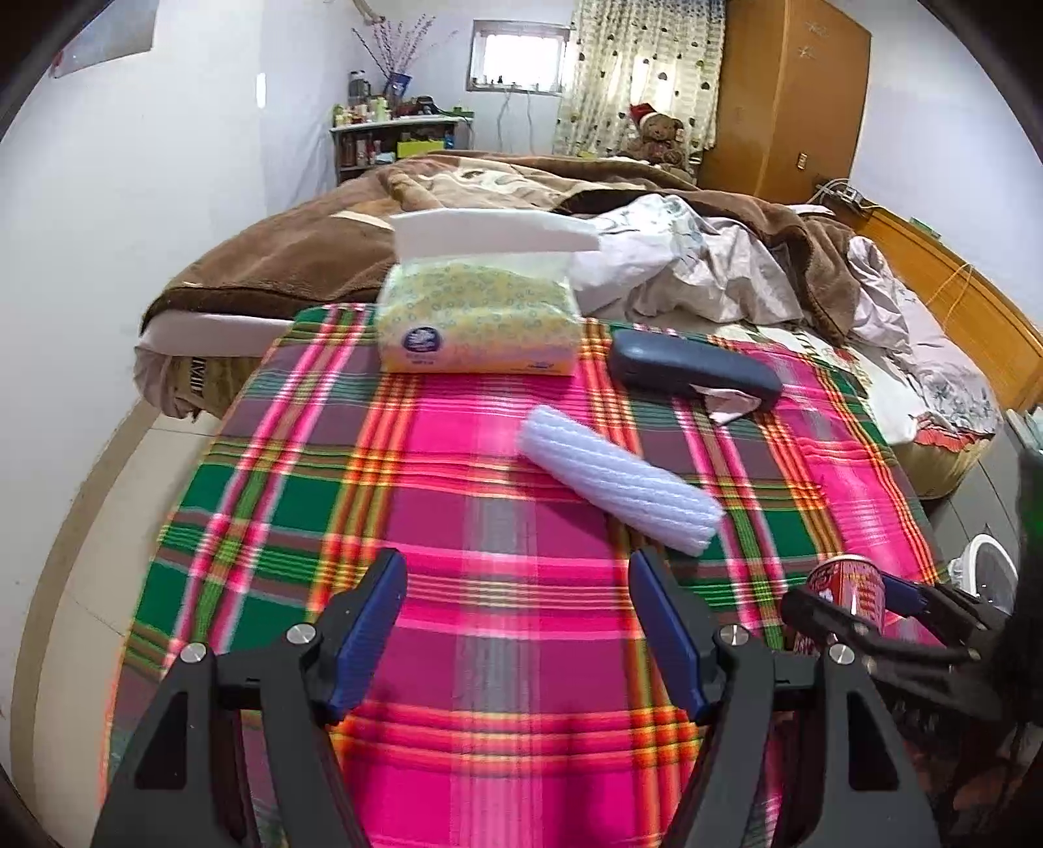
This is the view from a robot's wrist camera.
**For my lab report, what is the width of the white foam sleeve?**
3.2 cm

**Estimate depth: the tissue pack.**
24.5 cm

**What's the straight distance from the cloth @ (293, 495) over to the tissue pack @ (479, 320)?**
15.3 cm

**Distance of the cloth from the lens?**
19.5 cm

**Quick check: how far is the can @ (847, 590) from the white foam sleeve @ (620, 479)?**
13.1 cm

